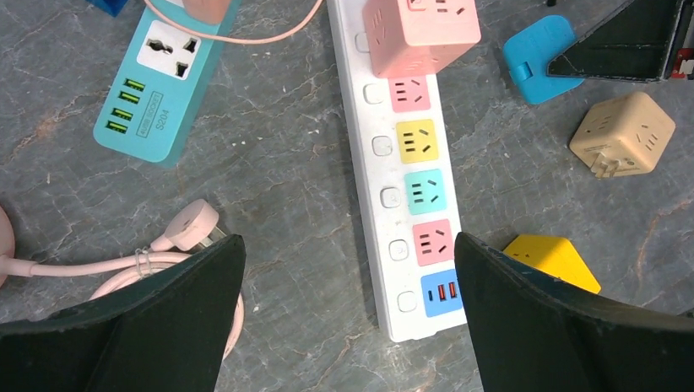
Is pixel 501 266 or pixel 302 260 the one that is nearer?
pixel 501 266

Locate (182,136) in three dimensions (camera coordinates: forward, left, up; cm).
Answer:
(27.0, 12.1, 4.4)

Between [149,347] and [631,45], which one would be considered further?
[631,45]

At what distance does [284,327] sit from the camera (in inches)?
11.59

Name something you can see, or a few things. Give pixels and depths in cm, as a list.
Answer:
- teal power strip [162, 87]: 25.2 cm

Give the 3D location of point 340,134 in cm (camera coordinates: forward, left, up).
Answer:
(31.4, 0.5, 5.3)

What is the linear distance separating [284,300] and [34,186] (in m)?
0.196

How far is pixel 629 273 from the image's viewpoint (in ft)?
1.260

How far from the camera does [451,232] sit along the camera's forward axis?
0.992ft

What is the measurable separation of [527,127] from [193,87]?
30.6cm

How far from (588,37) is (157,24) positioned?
12.56 inches

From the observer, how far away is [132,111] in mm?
247

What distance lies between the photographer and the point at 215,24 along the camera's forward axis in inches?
10.35

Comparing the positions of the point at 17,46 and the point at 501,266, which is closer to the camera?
the point at 501,266

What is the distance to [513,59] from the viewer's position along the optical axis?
1.063 ft

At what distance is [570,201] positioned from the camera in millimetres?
370

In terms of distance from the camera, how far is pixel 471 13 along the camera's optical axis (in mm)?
248

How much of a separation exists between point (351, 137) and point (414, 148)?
52 mm
